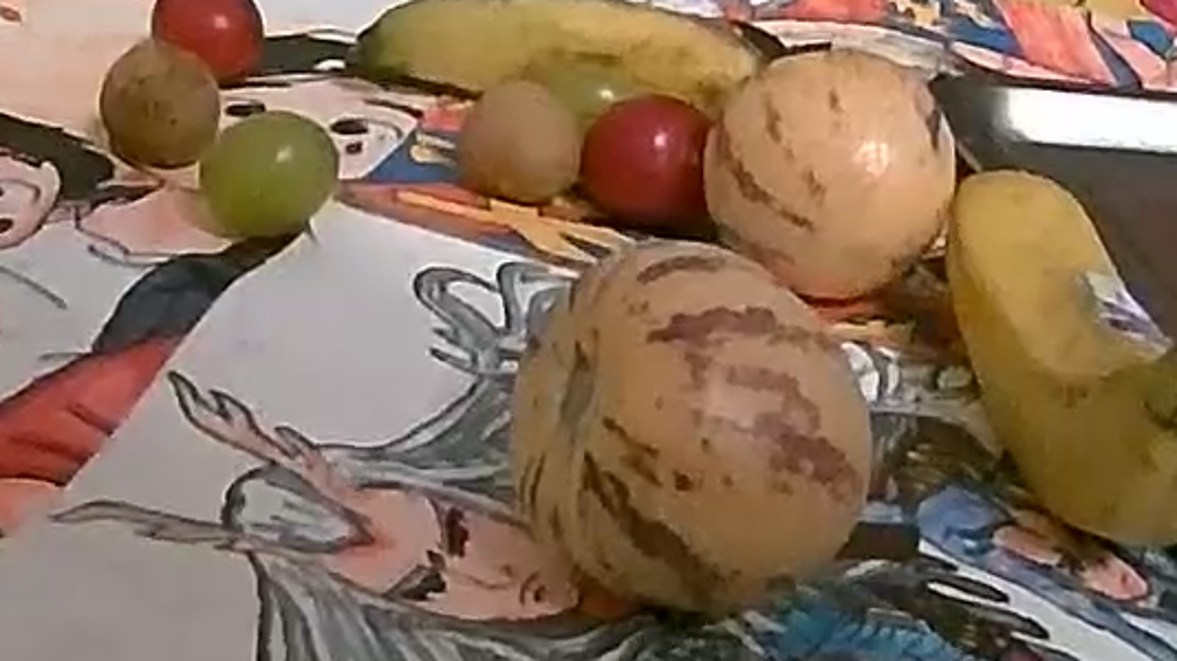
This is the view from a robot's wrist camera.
width of the striped melon at pixel (695, 430) - 5.1 cm
spatial distance the yellow banana at pixel (1125, 421) to the striped melon at pixel (695, 430) - 7.8 cm
